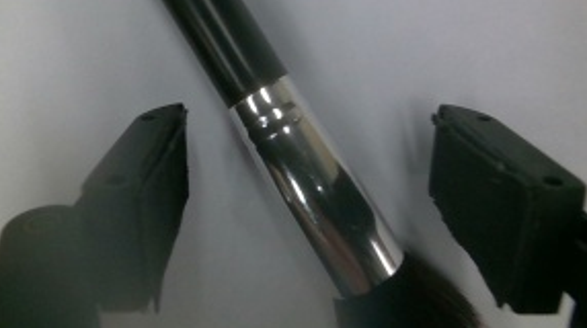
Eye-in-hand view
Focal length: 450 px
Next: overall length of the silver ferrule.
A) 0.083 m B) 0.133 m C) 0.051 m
C) 0.051 m
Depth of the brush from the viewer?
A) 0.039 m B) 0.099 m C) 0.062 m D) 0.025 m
B) 0.099 m
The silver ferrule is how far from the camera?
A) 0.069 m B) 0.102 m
B) 0.102 m
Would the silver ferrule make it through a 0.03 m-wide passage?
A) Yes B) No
A) Yes
